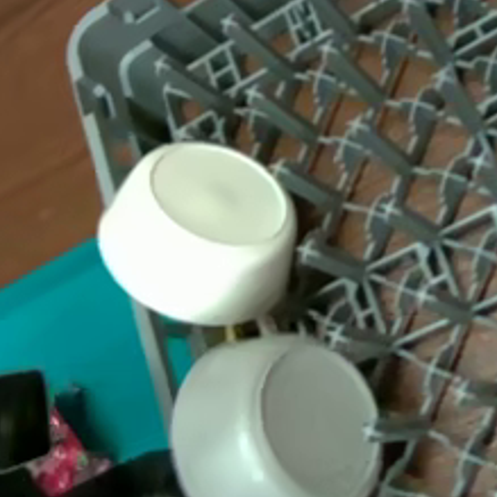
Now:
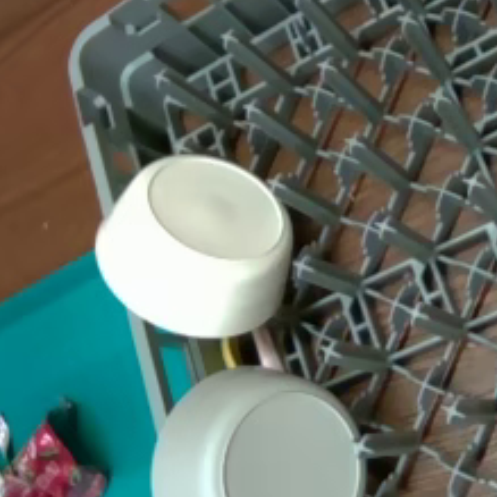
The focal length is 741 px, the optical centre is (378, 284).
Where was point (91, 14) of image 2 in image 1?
[89, 2]
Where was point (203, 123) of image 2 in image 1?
[203, 111]
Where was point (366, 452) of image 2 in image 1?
[376, 436]
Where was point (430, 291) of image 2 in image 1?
[435, 275]
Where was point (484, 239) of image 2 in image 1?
[489, 221]
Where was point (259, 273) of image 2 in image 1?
[264, 259]
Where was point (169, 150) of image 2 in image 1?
[169, 139]
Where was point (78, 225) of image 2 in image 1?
[79, 213]
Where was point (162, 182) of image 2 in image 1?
[164, 169]
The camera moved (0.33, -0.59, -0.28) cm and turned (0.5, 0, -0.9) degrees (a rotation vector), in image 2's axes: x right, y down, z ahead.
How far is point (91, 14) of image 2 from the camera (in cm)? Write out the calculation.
Match in image 1: (89, 2)
Lens distortion: small
With the camera's turn undone = (89, 2) rotated by (-0.5, 0, 0.9) degrees = (94, 5)
Shift in y = 5 - 14 = -9 px, too small to triangulate
Estimated depth ~ 63.5 cm
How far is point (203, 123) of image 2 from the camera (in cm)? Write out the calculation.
Match in image 1: (203, 111)
Lens distortion: small
With the camera's turn undone = (203, 111) rotated by (-0.5, 0, 0.9) degrees = (206, 115)
Shift in y = 115 - 123 = -8 px, too small to triangulate
Estimated depth ~ 54.1 cm
